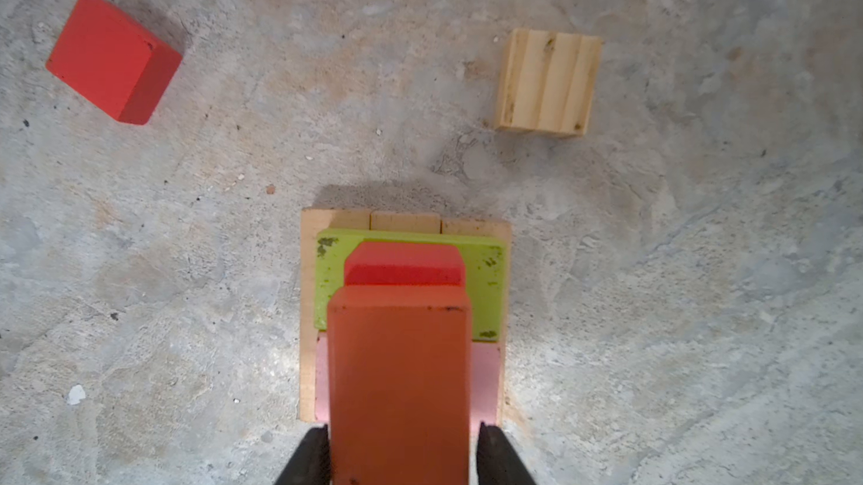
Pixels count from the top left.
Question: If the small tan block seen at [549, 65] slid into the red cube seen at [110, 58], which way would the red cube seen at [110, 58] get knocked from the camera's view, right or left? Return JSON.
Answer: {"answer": "left"}

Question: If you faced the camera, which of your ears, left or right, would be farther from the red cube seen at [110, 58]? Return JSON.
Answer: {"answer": "left"}

